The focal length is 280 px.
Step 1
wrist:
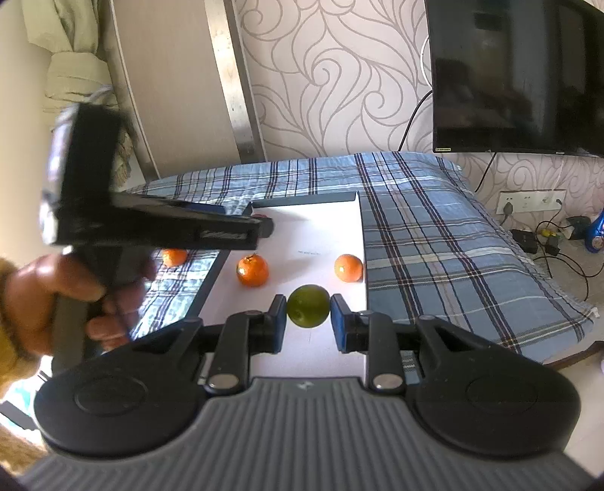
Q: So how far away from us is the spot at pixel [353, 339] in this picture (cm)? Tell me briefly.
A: Looks like 9.7 centimeters.
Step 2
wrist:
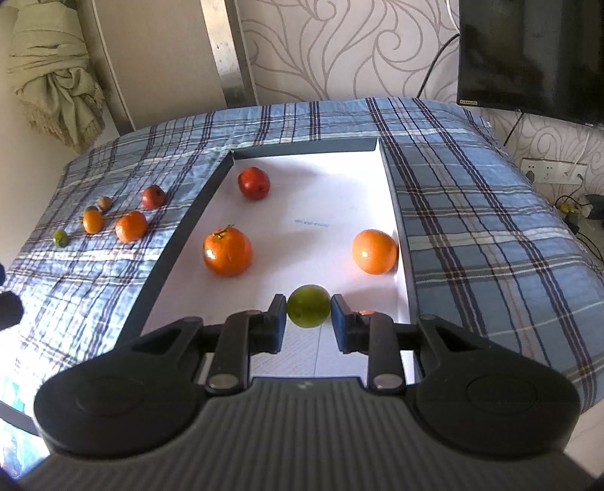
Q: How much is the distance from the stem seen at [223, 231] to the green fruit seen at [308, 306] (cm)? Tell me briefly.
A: approx 10.1 centimeters
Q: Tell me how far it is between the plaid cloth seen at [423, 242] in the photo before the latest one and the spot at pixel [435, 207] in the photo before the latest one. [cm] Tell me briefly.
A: About 9.7 centimeters apart.
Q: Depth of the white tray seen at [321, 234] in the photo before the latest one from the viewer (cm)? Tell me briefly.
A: 39.6 centimeters.
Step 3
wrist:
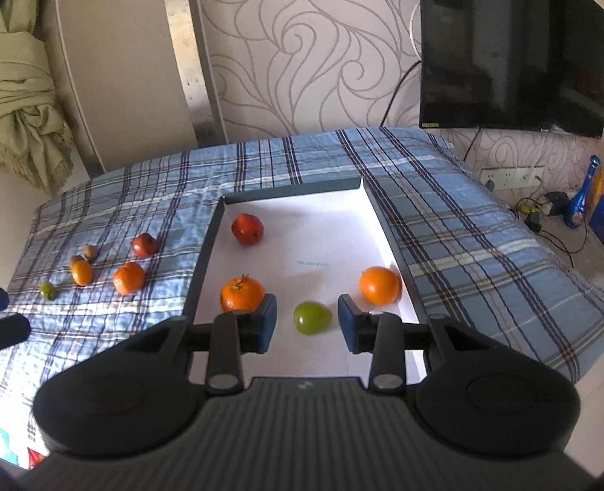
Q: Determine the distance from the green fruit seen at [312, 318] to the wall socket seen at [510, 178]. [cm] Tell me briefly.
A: Close to 93.6 centimeters.
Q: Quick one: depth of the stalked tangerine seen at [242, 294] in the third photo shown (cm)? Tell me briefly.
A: Roughly 21.4 centimeters from the viewpoint.
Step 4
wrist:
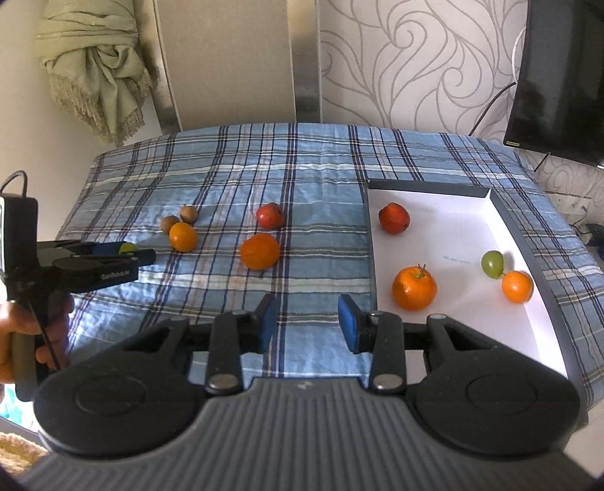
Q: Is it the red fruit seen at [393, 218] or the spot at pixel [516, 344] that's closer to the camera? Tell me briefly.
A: The spot at pixel [516, 344], it seems.
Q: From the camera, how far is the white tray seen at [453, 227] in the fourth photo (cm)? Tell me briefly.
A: Close to 30.5 centimeters.
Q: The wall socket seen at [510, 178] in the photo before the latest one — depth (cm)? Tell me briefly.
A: 77.0 centimeters.
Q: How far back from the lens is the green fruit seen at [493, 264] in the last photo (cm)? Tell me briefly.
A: I'd say 23.8 centimeters.
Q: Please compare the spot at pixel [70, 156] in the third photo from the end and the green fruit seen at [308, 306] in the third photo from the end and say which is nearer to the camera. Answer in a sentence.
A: The green fruit seen at [308, 306] in the third photo from the end is nearer the lens.
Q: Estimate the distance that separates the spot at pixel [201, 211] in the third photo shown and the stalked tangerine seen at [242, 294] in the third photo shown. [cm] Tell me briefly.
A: It's about 20.2 centimeters.
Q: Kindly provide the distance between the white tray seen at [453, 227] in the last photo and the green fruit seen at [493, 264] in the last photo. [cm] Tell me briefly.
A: ~7.9 centimeters
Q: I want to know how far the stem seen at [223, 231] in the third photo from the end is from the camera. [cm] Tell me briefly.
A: It's 20.9 centimeters away.
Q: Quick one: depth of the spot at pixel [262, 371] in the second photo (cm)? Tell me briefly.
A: 15.8 centimeters.
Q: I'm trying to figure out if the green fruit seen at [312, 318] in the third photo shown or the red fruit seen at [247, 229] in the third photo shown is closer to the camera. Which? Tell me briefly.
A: Closer: the green fruit
